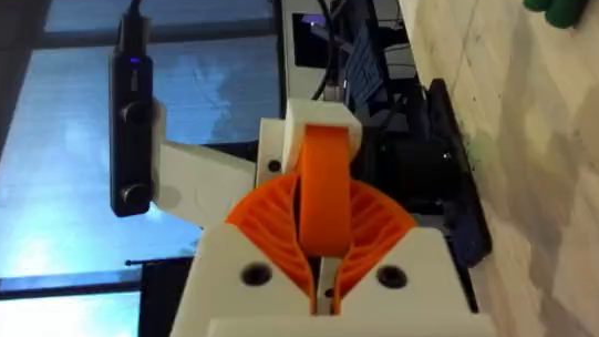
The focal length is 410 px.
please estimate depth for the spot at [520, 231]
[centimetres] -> The camera is 31.0 cm from the spot at [520, 231].
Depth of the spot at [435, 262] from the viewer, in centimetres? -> 8.8 cm, roughly.
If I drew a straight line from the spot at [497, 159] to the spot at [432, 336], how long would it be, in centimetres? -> ~31.0 cm
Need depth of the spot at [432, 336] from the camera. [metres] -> Close to 0.068 m.
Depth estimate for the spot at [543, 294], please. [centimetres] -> It's about 28.7 cm away.
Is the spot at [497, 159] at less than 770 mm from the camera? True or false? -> true
